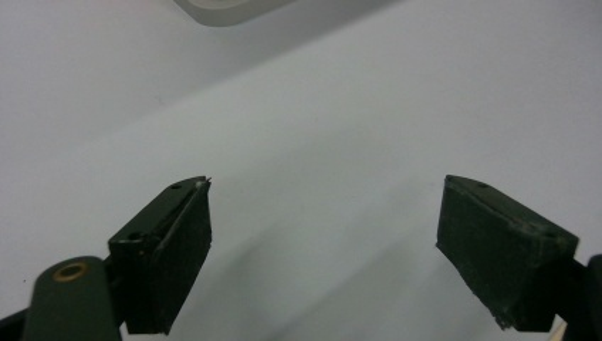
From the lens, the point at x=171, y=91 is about 17.0 cm away.
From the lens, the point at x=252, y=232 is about 12.3 cm away.
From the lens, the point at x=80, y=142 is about 15.0 cm away.
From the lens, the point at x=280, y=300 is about 10.9 cm away.
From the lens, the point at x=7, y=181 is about 13.7 cm away.
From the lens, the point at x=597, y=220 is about 12.5 cm away.
